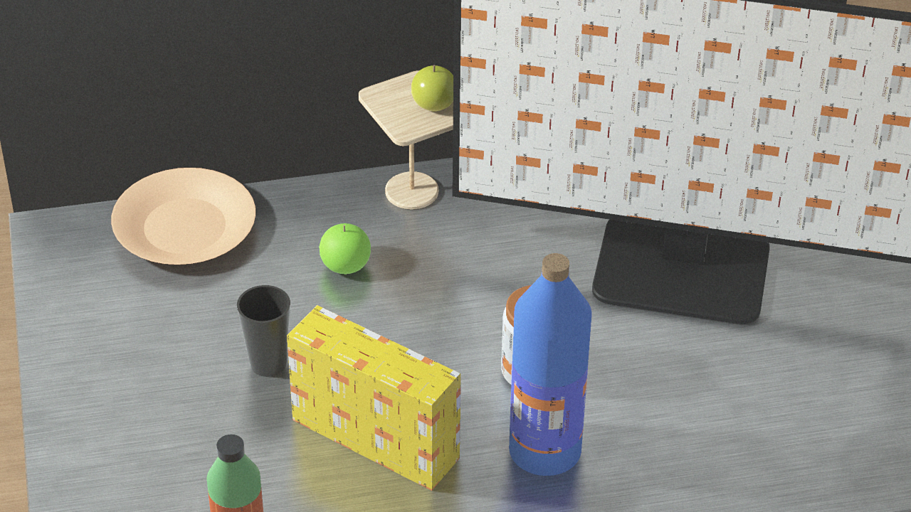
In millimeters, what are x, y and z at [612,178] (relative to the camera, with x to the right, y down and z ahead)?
(200, -100, 2634)

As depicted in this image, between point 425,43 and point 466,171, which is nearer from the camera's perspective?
point 466,171

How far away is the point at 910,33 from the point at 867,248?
13.48 inches

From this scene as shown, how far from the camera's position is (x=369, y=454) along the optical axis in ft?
8.12

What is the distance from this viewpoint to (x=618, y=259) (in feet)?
8.93

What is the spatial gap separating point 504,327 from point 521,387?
15.1cm

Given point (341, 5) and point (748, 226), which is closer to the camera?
point (748, 226)

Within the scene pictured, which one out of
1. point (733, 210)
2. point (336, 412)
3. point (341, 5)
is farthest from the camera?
point (341, 5)

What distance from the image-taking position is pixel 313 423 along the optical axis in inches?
98.55

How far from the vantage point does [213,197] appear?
2.81 metres

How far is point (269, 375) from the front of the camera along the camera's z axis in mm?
2576

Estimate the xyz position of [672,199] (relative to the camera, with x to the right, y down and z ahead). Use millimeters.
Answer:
(278, -72, 2637)

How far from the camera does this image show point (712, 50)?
2464 mm

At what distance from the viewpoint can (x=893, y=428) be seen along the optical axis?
252.4 cm

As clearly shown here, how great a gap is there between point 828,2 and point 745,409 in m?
0.51

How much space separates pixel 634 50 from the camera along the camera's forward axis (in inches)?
97.99

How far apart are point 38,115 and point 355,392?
32.46 inches
